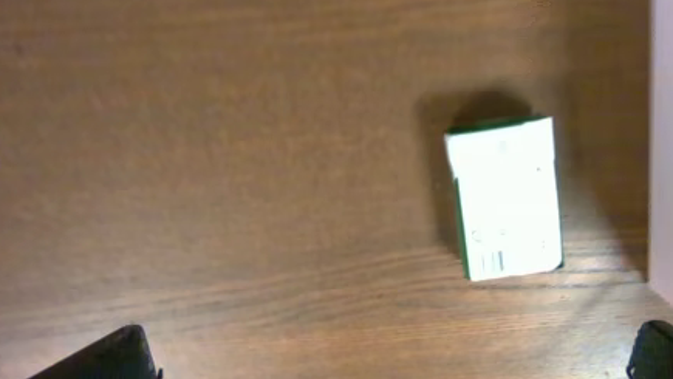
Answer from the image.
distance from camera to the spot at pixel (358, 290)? 0.317 m.
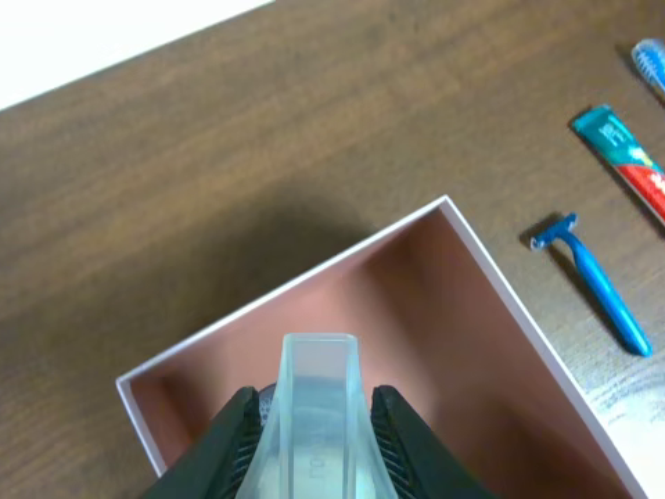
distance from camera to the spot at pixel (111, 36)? 0.328 m.
